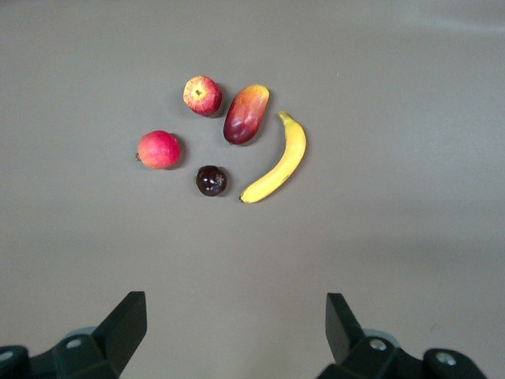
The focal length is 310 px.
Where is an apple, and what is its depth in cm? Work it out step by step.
Position in the image: (202, 96)
Edge pixels: (188, 81), (217, 110)
Size in the image = sqrt((217 - 188)^2 + (110 - 81)^2) = 41 px
Physical size ≈ 7.3 cm
Distance from the camera = focal length * physical size / size in the image = 310 * 7.3 / 41 = 55.2 cm
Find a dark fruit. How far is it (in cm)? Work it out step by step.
Position in the image: (211, 181)
Edge pixels: (204, 166), (218, 194)
Size in the image = sqrt((218 - 204)^2 + (194 - 166)^2) = 31 px
Physical size ≈ 5.9 cm
Distance from the camera = focal length * physical size / size in the image = 310 * 5.9 / 31 = 59.0 cm
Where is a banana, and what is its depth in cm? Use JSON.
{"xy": [258, 189], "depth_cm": 58.2}
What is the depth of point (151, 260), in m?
0.66
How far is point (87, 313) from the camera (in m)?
0.70
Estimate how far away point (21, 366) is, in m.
0.10
